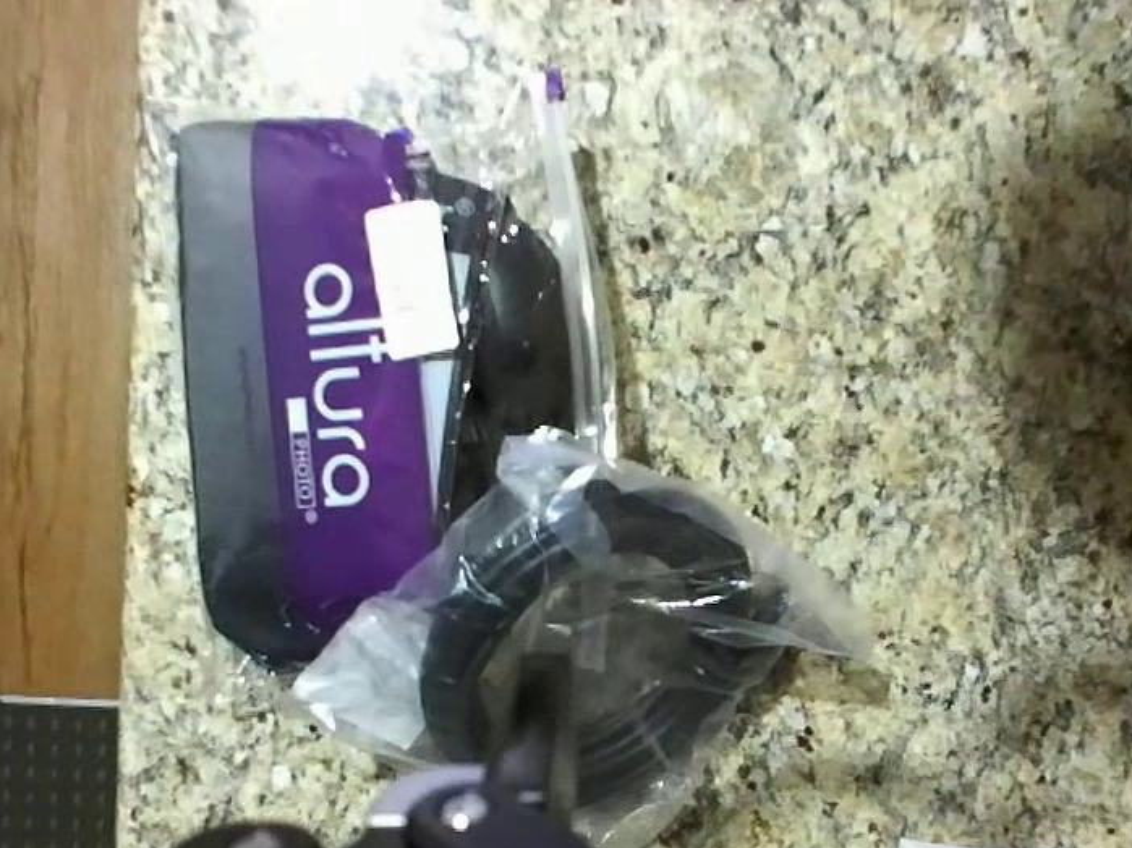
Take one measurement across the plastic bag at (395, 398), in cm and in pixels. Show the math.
Real size ≈ 15.2 cm
Edge pixels: (352, 119), (420, 556)
Size in pixels = sqrt((420 - 352)^2 + (556 - 119)^2) = 442 px
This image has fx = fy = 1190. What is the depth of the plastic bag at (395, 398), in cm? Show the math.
Distance = focal length * real size / size in pixels = 1190 * 15.2 / 442 = 40.9 cm
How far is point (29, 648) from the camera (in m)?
1.316
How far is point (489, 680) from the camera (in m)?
0.427
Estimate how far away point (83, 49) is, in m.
1.266
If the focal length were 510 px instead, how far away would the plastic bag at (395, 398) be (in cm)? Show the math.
Distance = focal length * real size / size in pixels = 510 * 15.2 / 442 = 17.5 cm
